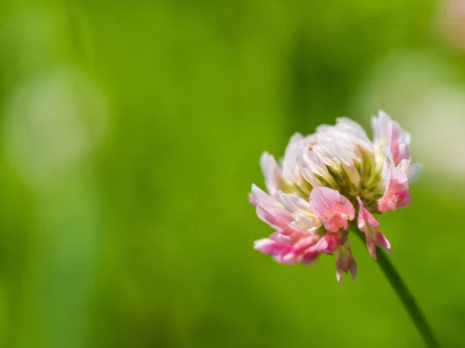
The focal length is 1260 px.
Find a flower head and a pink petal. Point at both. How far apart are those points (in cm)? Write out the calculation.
Flower head: pixel (334, 191), depth ≈ 14.0 cm
Pink petal: pixel (394, 185), depth ≈ 14.3 cm
Difference across the image ≈ 0.7 cm
Depth difference = 14.3 − 14.0 = 0.3 cm
Distance = √(difference across the image² + depth difference²) = √(0.7² + 0.3²) = 0.8 cm
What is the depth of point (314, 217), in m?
0.143
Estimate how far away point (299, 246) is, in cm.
14.7
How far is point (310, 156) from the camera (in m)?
0.147
